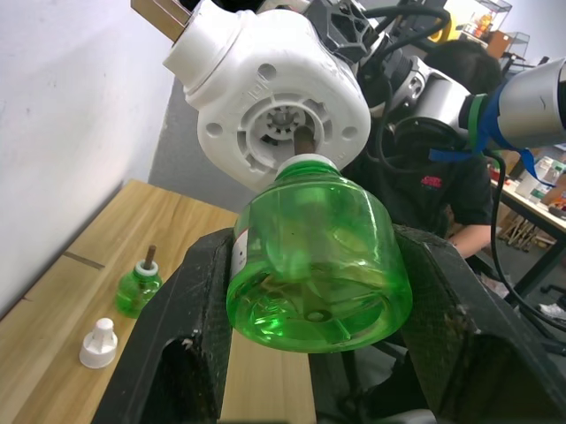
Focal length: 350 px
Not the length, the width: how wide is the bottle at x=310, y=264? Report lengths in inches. Around 1.5 in across.
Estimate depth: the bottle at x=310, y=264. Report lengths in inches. About 2.6 in.
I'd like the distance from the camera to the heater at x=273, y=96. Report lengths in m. Close to 0.110 m.
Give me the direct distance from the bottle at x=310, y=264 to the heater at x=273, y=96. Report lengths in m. 0.063 m or so.
